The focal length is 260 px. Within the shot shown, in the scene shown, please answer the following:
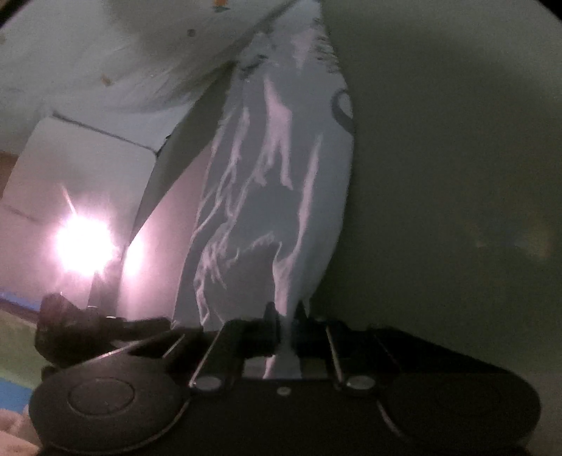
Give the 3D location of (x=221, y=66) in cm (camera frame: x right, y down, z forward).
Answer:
(-16.9, -45.5, 54.4)

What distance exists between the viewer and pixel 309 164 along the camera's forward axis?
0.17 meters

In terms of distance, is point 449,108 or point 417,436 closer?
point 417,436

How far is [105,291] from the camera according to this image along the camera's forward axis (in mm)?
724

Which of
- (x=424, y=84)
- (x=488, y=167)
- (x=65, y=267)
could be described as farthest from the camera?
(x=65, y=267)

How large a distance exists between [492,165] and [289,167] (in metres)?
0.13

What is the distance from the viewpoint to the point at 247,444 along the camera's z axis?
38 mm

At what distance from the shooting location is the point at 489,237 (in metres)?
0.09

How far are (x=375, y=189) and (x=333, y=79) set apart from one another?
115 millimetres

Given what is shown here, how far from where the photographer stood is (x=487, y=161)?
100 millimetres

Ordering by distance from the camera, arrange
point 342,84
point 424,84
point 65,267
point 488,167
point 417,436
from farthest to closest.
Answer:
point 65,267
point 342,84
point 424,84
point 488,167
point 417,436

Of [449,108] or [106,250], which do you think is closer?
[449,108]

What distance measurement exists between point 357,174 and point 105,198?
94.7 cm

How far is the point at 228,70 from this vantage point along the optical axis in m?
0.53

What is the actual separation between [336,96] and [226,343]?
0.19 m

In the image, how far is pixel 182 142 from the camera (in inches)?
22.97

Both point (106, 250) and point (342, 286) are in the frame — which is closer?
point (342, 286)

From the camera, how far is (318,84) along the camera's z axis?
0.627 feet

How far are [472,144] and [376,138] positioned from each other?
6.8 cm

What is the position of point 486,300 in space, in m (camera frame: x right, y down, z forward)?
(0.087, 0.025, 0.088)

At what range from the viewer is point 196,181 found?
1.255ft

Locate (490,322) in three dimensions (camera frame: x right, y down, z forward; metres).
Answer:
(0.087, 0.034, 0.084)

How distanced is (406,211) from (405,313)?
5.4cm
